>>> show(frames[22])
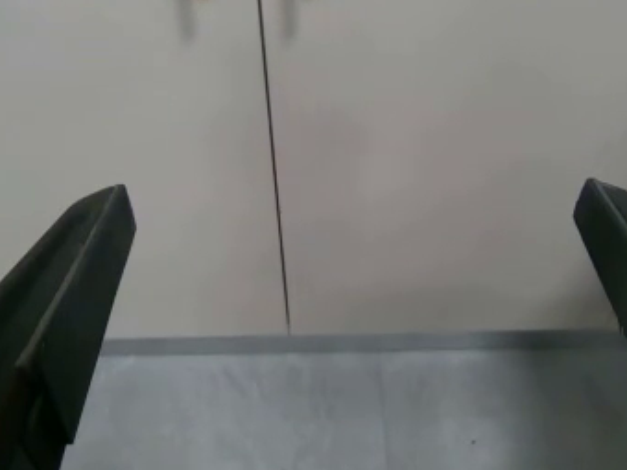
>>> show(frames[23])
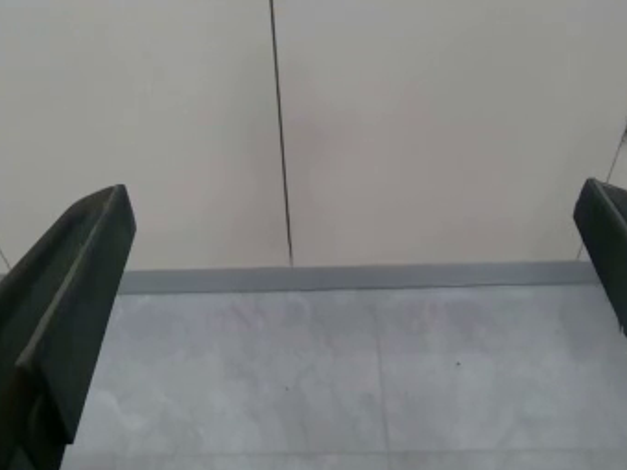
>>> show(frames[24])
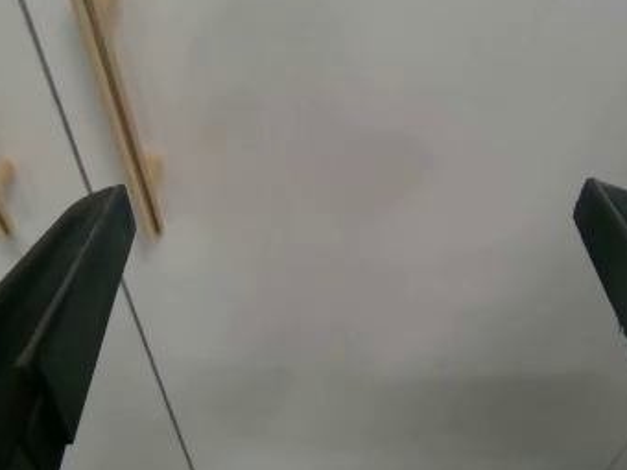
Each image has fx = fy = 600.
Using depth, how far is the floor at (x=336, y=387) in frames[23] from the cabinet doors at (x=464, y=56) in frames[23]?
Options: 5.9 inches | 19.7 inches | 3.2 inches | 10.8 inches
19.7 inches
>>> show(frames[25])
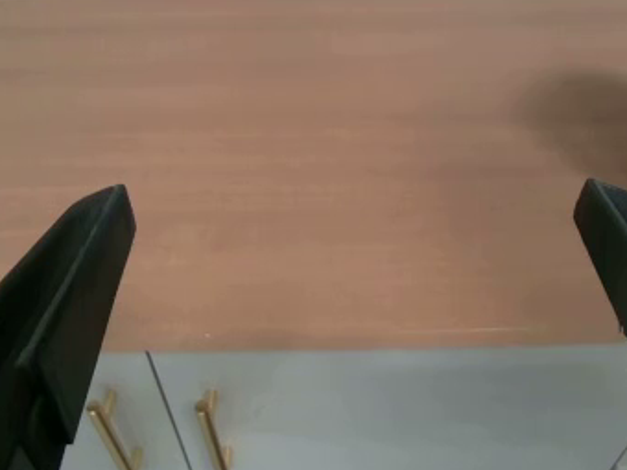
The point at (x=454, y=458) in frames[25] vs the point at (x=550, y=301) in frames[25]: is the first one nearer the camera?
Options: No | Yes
No
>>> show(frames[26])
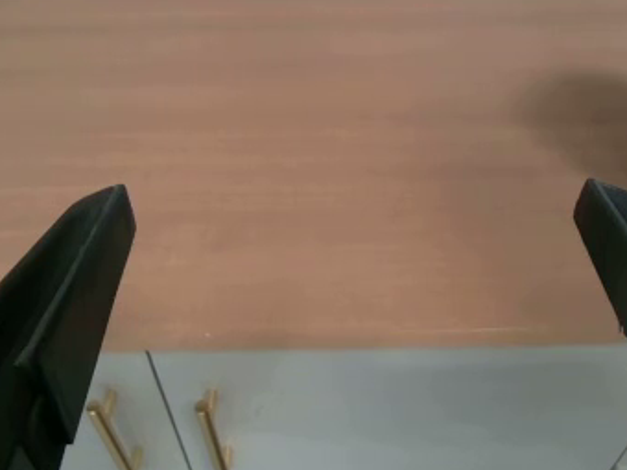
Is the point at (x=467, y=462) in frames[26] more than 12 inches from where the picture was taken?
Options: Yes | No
Yes
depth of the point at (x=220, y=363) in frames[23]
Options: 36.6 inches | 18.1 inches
36.6 inches
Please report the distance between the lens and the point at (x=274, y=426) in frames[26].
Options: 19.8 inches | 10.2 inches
19.8 inches
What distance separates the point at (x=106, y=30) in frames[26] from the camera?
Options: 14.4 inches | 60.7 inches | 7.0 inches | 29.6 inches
29.6 inches
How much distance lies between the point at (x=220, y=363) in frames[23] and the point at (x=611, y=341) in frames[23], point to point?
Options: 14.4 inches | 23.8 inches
23.8 inches
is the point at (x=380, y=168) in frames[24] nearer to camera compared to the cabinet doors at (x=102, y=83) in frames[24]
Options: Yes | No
No
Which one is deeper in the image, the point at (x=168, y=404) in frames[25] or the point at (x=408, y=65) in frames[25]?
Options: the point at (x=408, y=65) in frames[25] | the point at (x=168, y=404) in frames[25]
the point at (x=408, y=65) in frames[25]
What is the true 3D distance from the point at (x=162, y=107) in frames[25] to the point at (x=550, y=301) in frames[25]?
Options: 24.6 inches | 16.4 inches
16.4 inches
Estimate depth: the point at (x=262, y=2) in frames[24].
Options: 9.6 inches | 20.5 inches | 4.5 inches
9.6 inches
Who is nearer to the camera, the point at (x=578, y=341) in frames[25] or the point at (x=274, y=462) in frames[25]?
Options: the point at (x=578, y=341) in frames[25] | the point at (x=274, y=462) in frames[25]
the point at (x=578, y=341) in frames[25]
